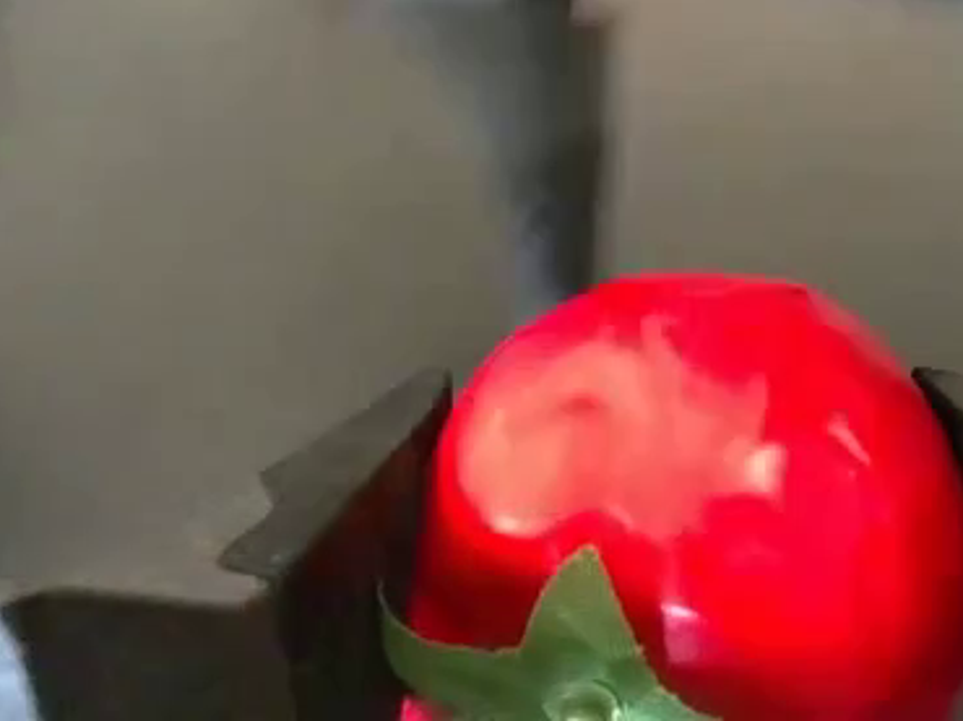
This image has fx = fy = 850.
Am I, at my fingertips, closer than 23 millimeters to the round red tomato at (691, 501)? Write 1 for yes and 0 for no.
0
